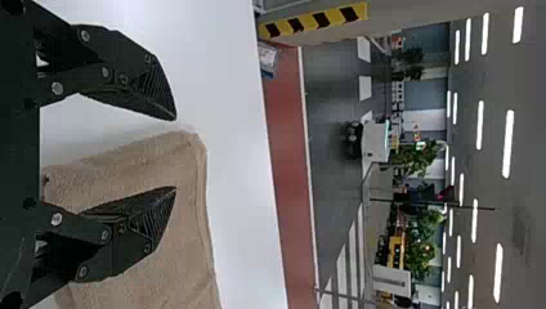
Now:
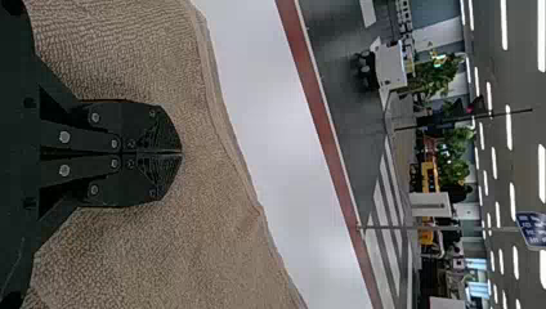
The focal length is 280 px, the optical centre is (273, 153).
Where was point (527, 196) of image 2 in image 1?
[483, 292]
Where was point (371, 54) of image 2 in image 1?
[360, 126]
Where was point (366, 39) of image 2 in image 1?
[359, 110]
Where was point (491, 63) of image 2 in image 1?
[465, 157]
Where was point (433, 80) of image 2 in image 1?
[413, 160]
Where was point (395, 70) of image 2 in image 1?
[379, 146]
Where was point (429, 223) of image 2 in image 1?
[388, 300]
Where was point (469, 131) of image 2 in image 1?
[440, 216]
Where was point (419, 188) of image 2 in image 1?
[384, 261]
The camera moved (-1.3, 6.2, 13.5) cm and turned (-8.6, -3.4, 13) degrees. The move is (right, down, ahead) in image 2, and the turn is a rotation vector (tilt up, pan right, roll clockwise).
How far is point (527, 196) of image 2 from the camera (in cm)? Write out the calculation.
In image 1: (483, 292)
Lens distortion: small
With the camera's turn undone = (483, 292) rotated by (8.6, 3.4, -13) degrees = (521, 197)
Shift in x = 521 - 527 = -6 px, too small to triangulate
Depth ≈ 644.5 cm
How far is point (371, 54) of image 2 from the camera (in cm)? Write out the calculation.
In image 1: (360, 126)
Lens distortion: small
With the camera's turn undone = (360, 126) rotated by (8.6, 3.4, -13) degrees = (368, 60)
Shift in y = 60 - 54 = 6 px, too small to triangulate
Depth ≈ 477.1 cm
